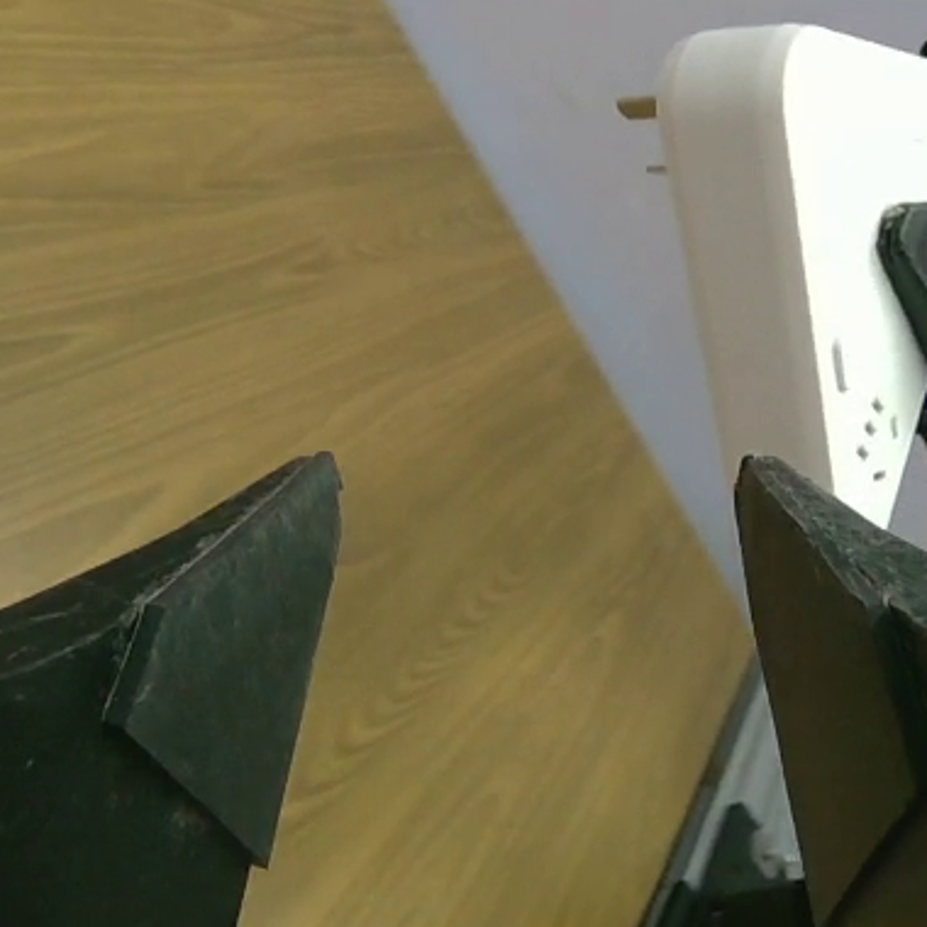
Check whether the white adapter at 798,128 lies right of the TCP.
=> Yes
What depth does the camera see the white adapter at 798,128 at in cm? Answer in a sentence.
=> The camera is 18.5 centimetres from the white adapter at 798,128.
